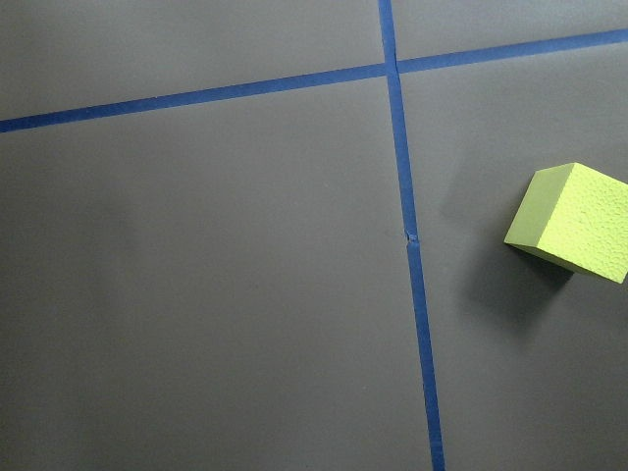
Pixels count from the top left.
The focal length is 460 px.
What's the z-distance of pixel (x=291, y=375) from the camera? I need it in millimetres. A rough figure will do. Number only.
369
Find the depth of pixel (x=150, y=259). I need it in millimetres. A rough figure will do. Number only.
373
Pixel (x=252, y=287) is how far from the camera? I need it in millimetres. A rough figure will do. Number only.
368
